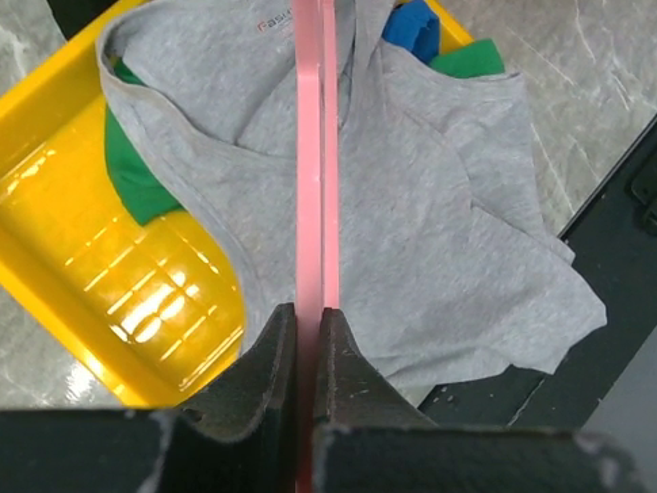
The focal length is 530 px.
How far is pixel (564, 304) from where the picture was taken?
40.9 centimeters
What's the depth to pixel (447, 363)?
41.9 centimeters
Depth comparison between pixel (369, 259) and pixel (374, 411): which is farther?
Pixel (369, 259)
Say which is nearer to the lens: pixel (630, 202) or pixel (542, 263).
Pixel (542, 263)
What is the true 3D distance from pixel (374, 411) to pixel (379, 104)?
33.0 centimeters
What's the depth to pixel (379, 104)?
38.1 centimeters
How much distance lies between pixel (630, 202) and pixel (564, 304), point to point?
14.8 centimeters
